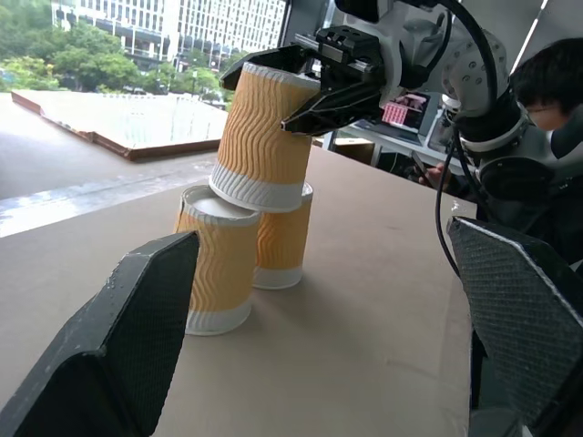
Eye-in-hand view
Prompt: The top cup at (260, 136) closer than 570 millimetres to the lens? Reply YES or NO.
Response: YES

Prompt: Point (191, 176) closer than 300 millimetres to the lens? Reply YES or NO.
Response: NO

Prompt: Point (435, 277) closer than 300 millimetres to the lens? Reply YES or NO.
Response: NO

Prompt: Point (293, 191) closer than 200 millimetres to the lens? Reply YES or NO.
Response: NO

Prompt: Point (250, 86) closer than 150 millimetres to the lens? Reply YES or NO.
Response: NO

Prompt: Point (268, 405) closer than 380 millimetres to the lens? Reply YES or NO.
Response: YES

